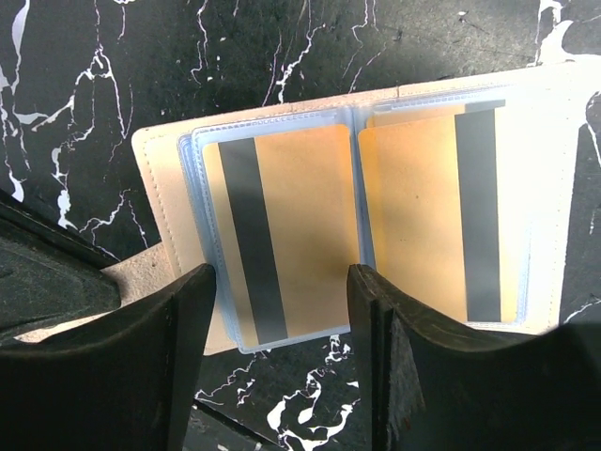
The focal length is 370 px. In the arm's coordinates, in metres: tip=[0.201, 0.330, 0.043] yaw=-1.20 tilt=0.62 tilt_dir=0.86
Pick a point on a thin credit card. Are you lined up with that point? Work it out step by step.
Thin credit card: pixel (283, 192)
Spot straight below the gripper: (281, 270)
Error right in the picture ≈ 0.004 m
Error up in the picture ≈ 0.035 m
Picture right, in the arm's axes = (cos(yaw), sin(yaw)) = (cos(-1.20), sin(-1.20)) = (0.362, -0.932)
Picture up, in the arm's axes = (-sin(yaw), cos(yaw)) = (0.932, 0.362)
Move = error right × picture right + error up × picture up = 0.004 × (0.362, -0.932) + 0.035 × (0.932, 0.362) = (0.034, 0.009) m
New position = tip + move = (0.201, 0.330) + (0.034, 0.009) = (0.235, 0.339) m
Length of the move = √(0.034² + 0.009²) = 0.035 m
Lined up (within 0.02 m)? 0.035 ≥ 0.02, so no
